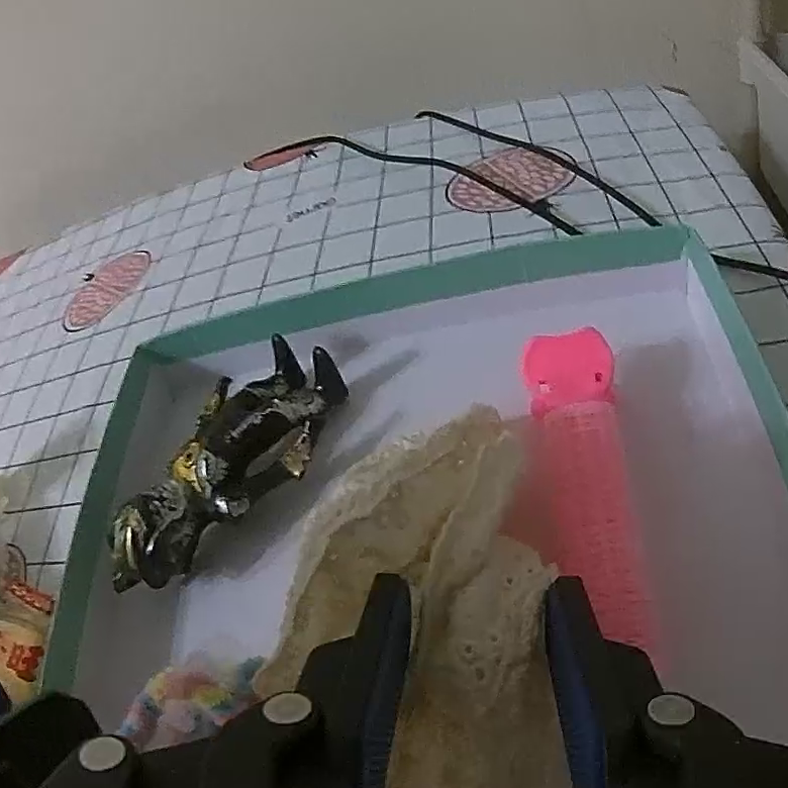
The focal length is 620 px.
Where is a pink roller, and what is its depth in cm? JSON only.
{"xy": [582, 496], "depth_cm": 15.8}
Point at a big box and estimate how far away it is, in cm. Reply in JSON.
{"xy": [773, 410], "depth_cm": 16.3}
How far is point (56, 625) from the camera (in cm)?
16.3
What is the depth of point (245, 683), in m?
0.159
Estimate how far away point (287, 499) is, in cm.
20.8
